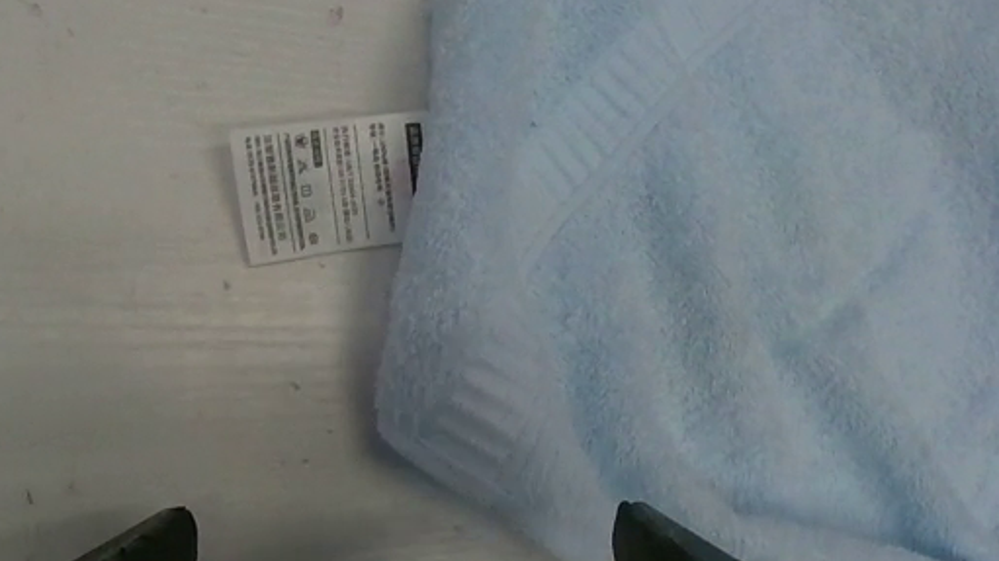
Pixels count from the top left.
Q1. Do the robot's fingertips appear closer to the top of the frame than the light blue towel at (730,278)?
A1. Nope

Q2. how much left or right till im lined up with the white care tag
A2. Left: 0.021 m

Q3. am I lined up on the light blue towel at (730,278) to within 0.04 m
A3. Nope

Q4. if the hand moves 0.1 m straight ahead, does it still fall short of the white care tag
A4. Nope

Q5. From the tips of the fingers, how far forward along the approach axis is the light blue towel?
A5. 0.104 m

